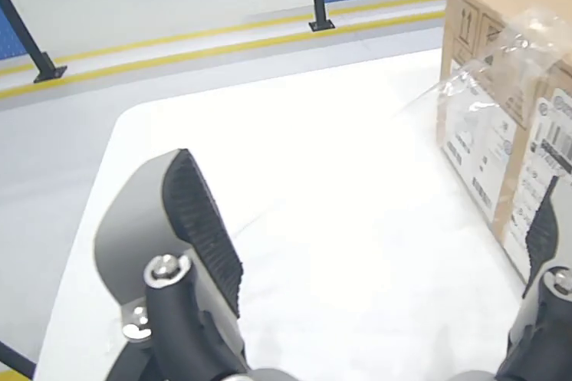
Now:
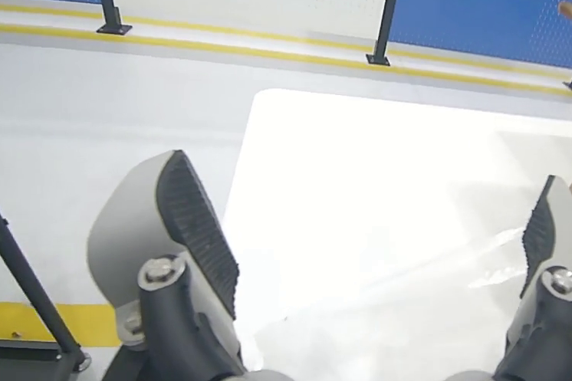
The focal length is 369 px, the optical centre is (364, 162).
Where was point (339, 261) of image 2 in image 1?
hidden
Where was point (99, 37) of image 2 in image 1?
[37, 88]
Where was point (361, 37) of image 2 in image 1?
[299, 7]
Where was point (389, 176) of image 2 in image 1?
[249, 159]
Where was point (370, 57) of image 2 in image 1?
[313, 25]
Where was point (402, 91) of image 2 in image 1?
[351, 51]
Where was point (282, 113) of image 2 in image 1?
[144, 124]
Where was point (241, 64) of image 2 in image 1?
[184, 71]
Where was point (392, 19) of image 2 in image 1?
out of view
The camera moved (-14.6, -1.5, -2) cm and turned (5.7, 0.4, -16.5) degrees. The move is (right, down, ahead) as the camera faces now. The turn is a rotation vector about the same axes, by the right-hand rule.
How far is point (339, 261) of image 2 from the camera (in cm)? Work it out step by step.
Match in image 1: hidden, so can't triangulate
Depth ~ 29.4 cm
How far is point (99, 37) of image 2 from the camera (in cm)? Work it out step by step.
Match in image 1: (37, 88)
Lens distortion: too large to triangulate
Depth ~ 184.5 cm
